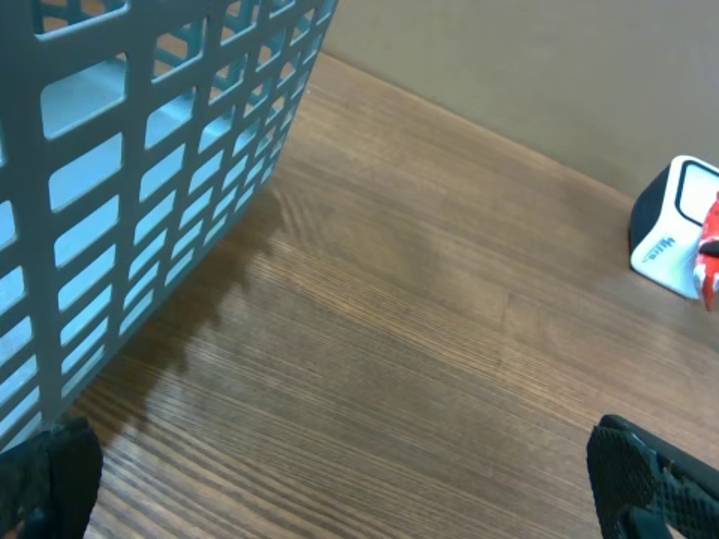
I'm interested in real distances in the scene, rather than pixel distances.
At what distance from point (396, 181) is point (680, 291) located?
0.310m

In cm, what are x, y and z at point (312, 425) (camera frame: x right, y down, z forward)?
(-2.7, 9.0, 27.9)

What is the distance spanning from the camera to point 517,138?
2.035 ft

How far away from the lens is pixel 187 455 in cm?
24.7

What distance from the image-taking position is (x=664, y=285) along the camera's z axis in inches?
19.59

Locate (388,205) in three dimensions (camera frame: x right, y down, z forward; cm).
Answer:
(2.6, -5.8, 44.3)

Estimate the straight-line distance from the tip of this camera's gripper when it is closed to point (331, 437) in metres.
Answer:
0.194

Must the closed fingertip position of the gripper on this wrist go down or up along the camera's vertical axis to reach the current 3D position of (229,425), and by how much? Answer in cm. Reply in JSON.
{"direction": "down", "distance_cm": 5.2}

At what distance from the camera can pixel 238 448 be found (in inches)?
10.15

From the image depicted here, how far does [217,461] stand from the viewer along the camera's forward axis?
25.0 centimetres

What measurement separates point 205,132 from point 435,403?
21.5 cm

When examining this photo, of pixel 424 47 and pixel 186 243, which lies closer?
pixel 186 243

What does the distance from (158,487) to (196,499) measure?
20 millimetres

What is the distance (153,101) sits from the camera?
0.441 feet

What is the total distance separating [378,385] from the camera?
311 millimetres

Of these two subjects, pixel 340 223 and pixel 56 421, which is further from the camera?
pixel 340 223

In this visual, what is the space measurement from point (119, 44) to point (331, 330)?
0.792ft

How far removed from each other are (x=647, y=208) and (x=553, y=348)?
0.236 meters

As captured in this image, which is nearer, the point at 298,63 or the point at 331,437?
the point at 298,63

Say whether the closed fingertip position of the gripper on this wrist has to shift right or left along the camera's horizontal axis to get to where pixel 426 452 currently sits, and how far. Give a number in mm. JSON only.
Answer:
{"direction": "right", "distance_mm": 42}

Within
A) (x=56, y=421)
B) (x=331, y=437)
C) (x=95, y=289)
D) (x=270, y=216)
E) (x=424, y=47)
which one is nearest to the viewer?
(x=95, y=289)

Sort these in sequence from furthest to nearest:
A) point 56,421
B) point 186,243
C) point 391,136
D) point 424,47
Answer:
point 424,47
point 391,136
point 186,243
point 56,421

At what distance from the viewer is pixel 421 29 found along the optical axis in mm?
573

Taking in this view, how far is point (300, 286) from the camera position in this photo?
1.134 feet

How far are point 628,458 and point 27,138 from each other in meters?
0.129

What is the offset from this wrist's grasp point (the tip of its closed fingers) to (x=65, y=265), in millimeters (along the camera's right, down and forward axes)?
(-82, -35, 43)

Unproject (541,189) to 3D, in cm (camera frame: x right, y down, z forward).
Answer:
(20.7, -9.1, 55.7)
